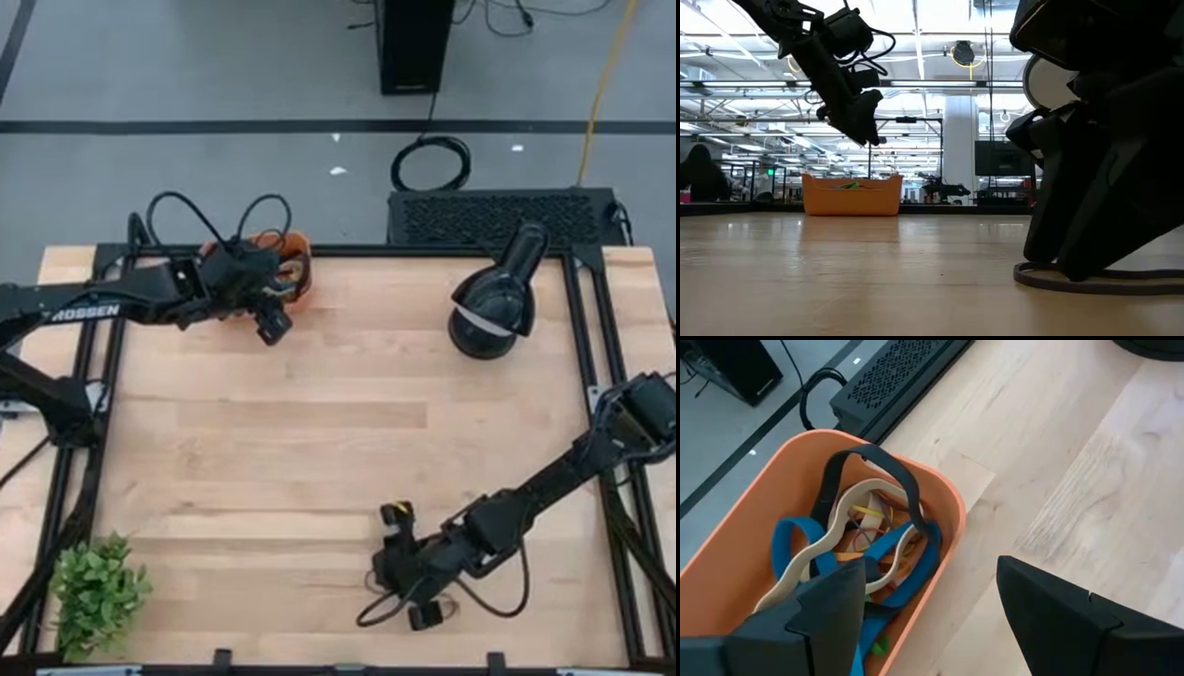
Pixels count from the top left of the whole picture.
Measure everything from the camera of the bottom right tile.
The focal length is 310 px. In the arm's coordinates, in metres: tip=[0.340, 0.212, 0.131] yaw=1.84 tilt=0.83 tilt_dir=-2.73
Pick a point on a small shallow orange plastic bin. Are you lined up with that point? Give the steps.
Small shallow orange plastic bin: pixel (729, 544)
Spot straight below the gripper: (942, 618)
Error right in the picture ≈ -0.146 m
Error up in the picture ≈ 0.046 m
Picture right, in the arm's axes = (cos(yaw), sin(yaw)) = (cos(1.84), sin(1.84)) = (-0.266, 0.964)
Picture up, in the arm's axes = (-sin(yaw), cos(yaw)) = (-0.964, -0.266)
Move = error right × picture right + error up × picture up = -0.146 × (-0.266, 0.964) + 0.046 × (-0.964, -0.266) = (-0.006, -0.153) m
Target = tip + move = (0.340, 0.212) + (-0.006, -0.153) = (0.334, 0.059) m
Distance to move = √((-0.006)² + (-0.153)²) = 0.153 m
Lined up (within 0.02 m)? 0.153 ≥ 0.02, so no
